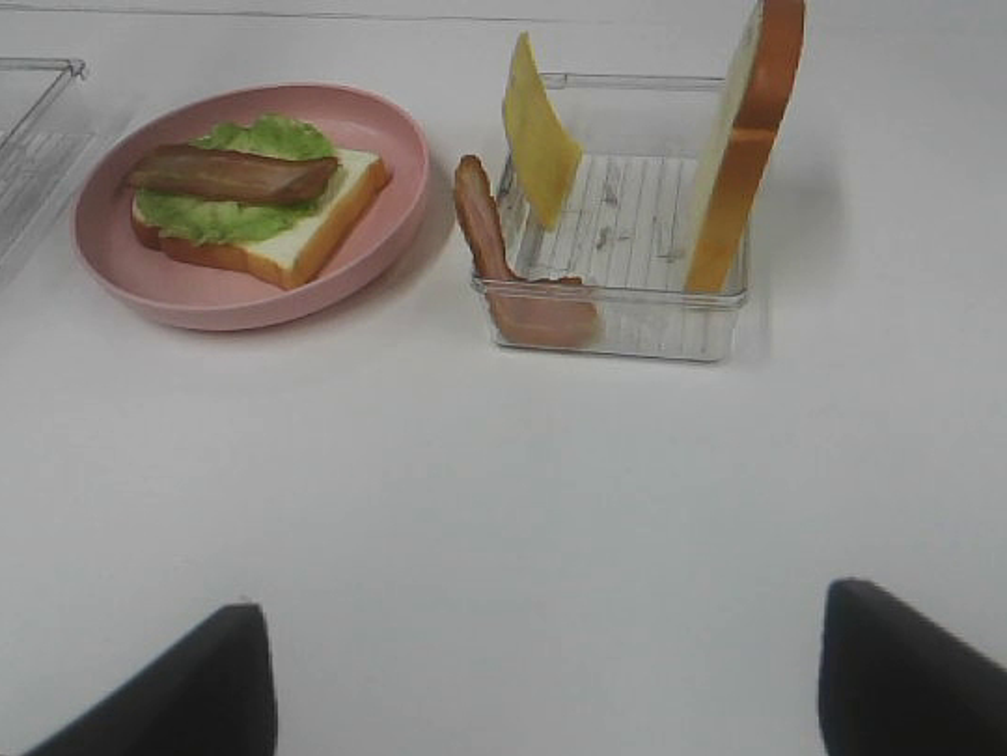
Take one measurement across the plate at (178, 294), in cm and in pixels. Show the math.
True size ≈ 19.9 cm
Edges: (79, 251), (430, 163)
Size in pixels = √((430 - 79)² + (251 - 163)²) = 362 px
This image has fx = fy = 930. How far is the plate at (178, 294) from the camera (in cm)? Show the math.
Depth = focal length × true size / size in pixels = 930 × 19.9 / 362 = 51.1 cm
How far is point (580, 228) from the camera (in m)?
0.542
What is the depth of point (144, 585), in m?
0.406
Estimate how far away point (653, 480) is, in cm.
42.4
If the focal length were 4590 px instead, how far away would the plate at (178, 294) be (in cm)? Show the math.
Depth = focal length × true size / size in pixels = 4590 × 19.9 / 362 = 252.3 cm
